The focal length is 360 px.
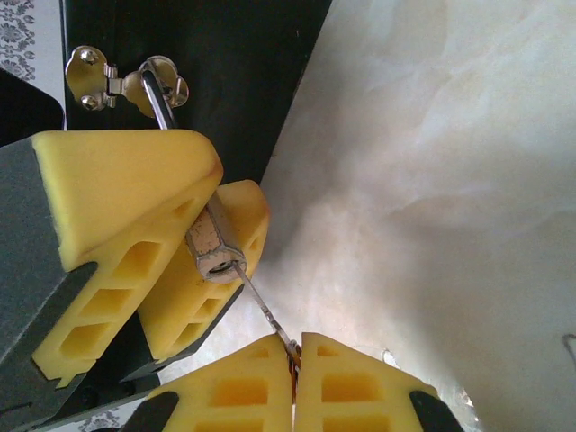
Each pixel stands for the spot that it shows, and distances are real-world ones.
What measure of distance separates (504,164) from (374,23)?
6.3 centimetres

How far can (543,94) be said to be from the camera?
0.07 meters

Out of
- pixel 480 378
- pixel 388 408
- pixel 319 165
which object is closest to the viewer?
pixel 388 408

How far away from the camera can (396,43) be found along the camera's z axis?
102 millimetres

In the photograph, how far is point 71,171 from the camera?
0.230ft

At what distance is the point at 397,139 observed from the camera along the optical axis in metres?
0.10

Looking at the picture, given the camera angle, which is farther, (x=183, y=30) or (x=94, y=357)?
(x=183, y=30)

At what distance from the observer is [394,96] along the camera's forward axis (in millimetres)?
103

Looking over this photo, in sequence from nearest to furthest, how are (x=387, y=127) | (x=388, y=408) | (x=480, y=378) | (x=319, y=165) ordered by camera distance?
(x=388, y=408)
(x=480, y=378)
(x=387, y=127)
(x=319, y=165)

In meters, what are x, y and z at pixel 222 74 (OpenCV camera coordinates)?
(-0.025, -0.055, 0.133)

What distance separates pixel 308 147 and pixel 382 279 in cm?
6.4

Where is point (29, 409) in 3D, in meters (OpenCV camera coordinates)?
(-0.061, 0.045, 0.083)

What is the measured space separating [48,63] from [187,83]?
66.3 centimetres

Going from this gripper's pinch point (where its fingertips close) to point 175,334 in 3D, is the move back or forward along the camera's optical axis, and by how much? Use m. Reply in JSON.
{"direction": "forward", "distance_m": 0.022}

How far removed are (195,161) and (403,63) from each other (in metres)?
0.07

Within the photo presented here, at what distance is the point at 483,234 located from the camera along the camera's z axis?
0.260 feet

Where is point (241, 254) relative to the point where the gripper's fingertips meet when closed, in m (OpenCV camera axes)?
(-0.013, -0.026, 0.001)

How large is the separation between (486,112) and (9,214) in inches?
4.00

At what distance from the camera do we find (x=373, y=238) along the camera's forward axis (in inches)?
4.36

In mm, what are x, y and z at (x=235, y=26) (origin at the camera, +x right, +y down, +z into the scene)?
(-18, -68, 123)

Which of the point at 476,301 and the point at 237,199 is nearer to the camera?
the point at 476,301

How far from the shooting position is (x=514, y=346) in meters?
0.07

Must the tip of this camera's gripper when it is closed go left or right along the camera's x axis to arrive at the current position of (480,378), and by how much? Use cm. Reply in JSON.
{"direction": "right", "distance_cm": 4.3}

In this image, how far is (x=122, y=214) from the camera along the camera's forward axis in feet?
0.23

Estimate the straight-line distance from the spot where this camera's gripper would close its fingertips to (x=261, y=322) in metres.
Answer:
0.09

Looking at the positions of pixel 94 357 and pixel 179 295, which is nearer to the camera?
pixel 94 357

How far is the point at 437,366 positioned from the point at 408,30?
0.299 feet
